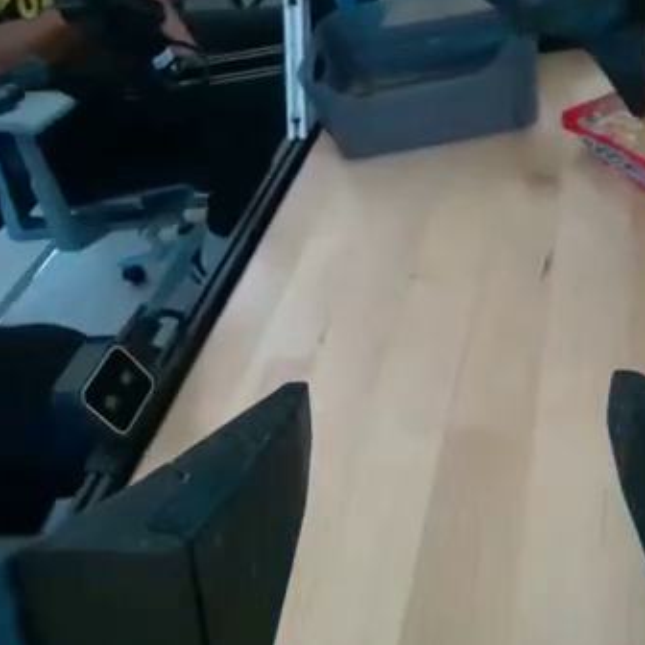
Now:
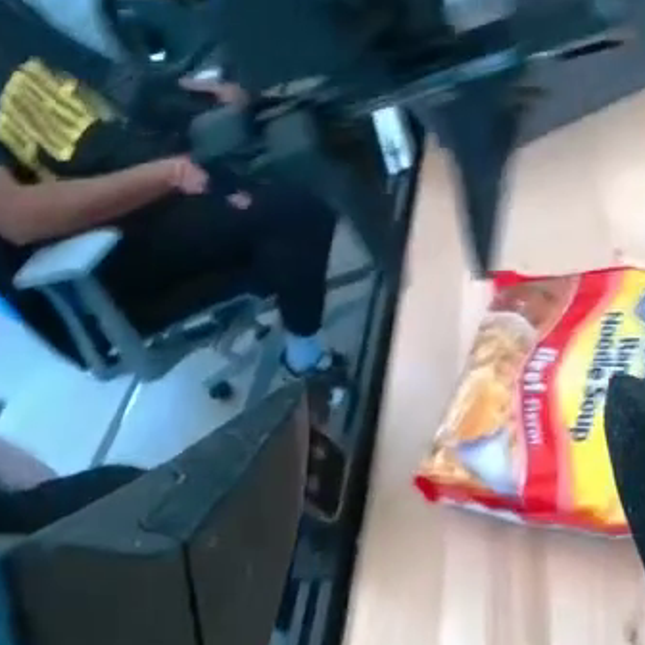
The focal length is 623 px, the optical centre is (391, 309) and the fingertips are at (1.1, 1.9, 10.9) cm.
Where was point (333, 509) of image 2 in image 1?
[126, 423]
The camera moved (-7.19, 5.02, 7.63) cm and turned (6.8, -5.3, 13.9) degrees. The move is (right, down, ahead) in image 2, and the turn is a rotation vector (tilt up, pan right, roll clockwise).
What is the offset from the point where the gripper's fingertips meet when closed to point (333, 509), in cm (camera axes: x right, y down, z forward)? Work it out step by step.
Match in image 1: (126, 423)
Lens distortion: small
Without the rotation = (126, 423) rotated by (-6.8, 5.3, -13.9) degrees = (227, 550)
Parallax in x = 227 − 333 = -106 px
Pixels from centre = 227 − 391 = -164 px
Depth = (focal length × move right − pixels from centre × move ahead) / parallax = (623 × (-7.19) − (-164) × 7.63) / (-106) = (-4479.37 − (-1251.32)) / (-106) = -3228.05 / (-106) = 30.5 cm
Right of the camera = (x − centre x) × depth / focal length = (333 − 391) × 30.5 / 623 = -2.8 cm
Down from the camera = (y − centre y) × depth / focal length = (509 − 309) × 30.5 / 623 = 9.8 cm
Offset = (right, down, depth) − fingertips = (-2.8, 9.8, 30.5) − (1.1, 1.9, 10.9) = (-3.9, 7.9, 19.6) cm
Would the fingertips close on that exact spot? no
